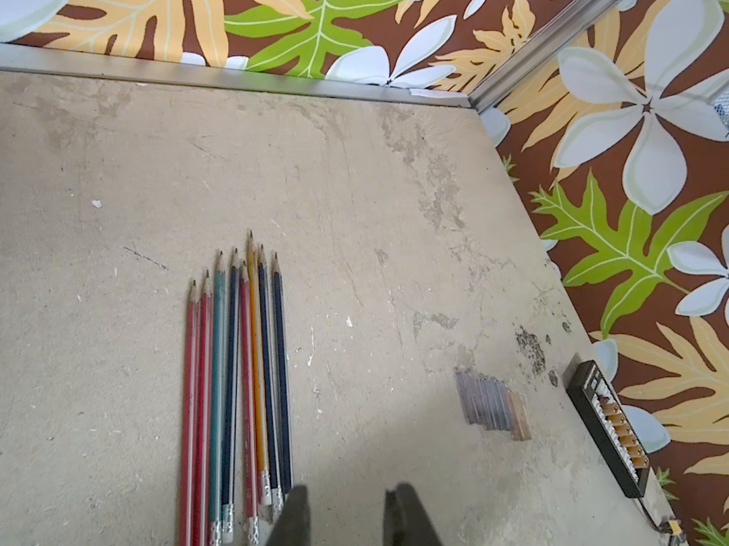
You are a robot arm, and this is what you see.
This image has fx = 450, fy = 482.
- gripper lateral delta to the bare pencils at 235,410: left 7.7cm
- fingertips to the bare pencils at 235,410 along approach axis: 16.5cm
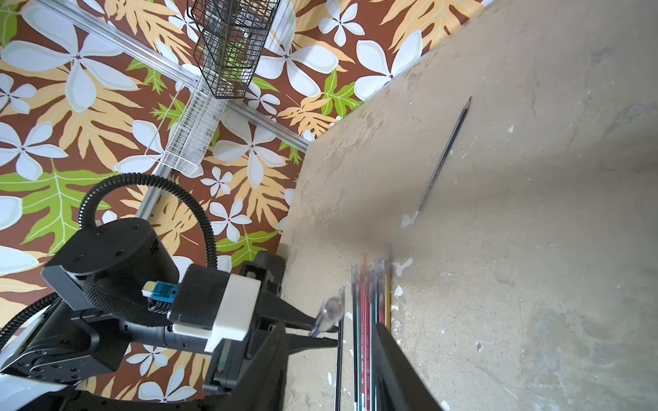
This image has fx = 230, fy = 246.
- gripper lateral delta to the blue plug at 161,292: left 10.6cm
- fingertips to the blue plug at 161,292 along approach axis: 4.4cm
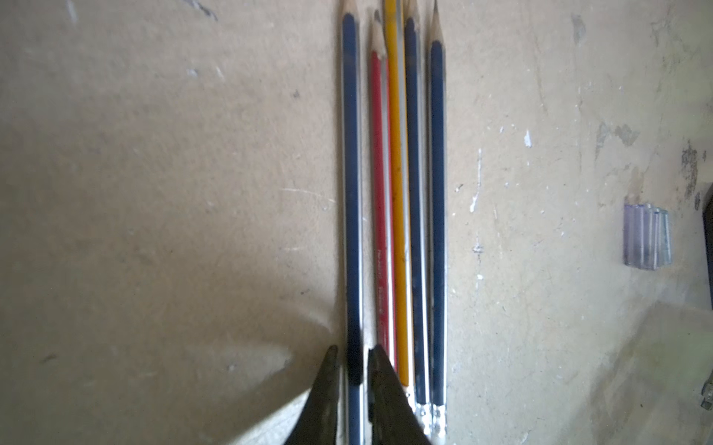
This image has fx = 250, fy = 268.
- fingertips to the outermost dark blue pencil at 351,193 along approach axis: 2.8cm
